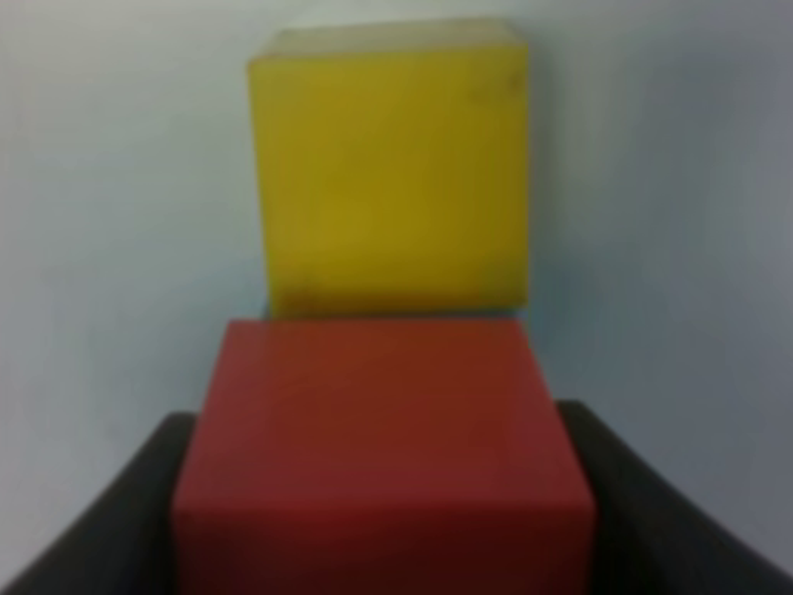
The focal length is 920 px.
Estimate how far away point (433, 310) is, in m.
0.15
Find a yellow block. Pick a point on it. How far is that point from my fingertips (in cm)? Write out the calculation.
Where the fingertips would meet: at (364, 469), depth ≈ 12.0 cm
Yellow block: at (390, 125), depth ≈ 13.9 cm
Ahead = object depth - fingertip depth = 13.9 - 12.0 = 1.9 cm
Right of the fingertips ≈ 0.5 cm
Down from the fingertips ≈ -4.6 cm
Total distance = sqrt(ahead^2 + right^2 + down^2) = sqrt(1.9^2 + 0.5^2 + (-4.6)^2) = 5.0 cm
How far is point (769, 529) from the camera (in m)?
0.10
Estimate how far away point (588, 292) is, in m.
0.19
